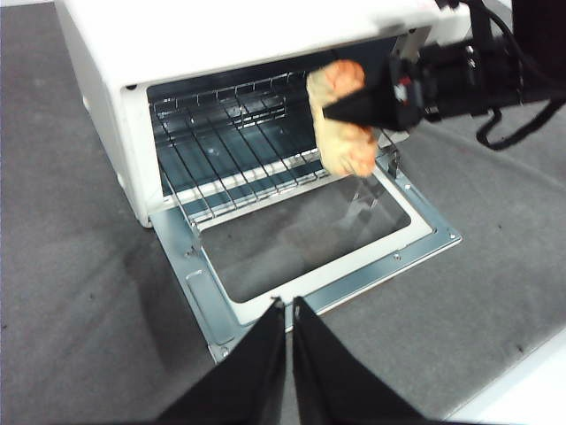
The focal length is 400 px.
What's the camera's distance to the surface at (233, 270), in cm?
41.6 centimetres
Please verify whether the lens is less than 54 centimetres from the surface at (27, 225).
yes
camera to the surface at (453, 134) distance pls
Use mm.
605 millimetres
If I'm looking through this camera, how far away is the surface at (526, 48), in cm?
28.4 centimetres
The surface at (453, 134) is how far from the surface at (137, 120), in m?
0.477 metres
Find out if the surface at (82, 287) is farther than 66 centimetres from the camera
no
